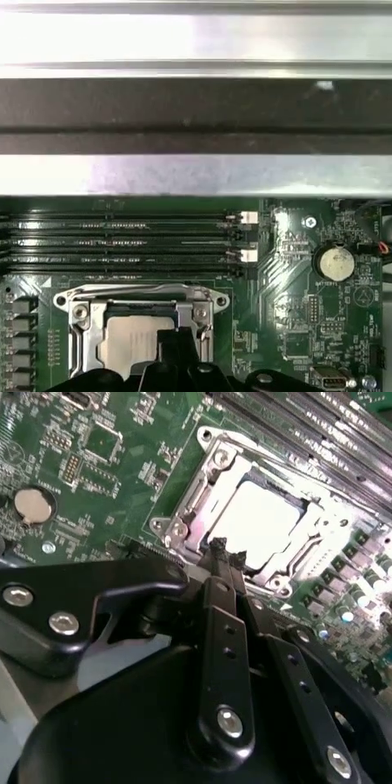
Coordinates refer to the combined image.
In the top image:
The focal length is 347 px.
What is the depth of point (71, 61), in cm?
22.6
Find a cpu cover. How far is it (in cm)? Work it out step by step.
Position in the image: (141, 303)
Edges: (141, 284), (141, 361)
Apparent size = 361 - 284 = 77 px
Real size ≈ 4.3 cm
Depth = focal length * real size / apparent size = 347 * 4.3 / 77 = 19.4 cm
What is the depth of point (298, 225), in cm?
20.3
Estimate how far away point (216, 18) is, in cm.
22.6
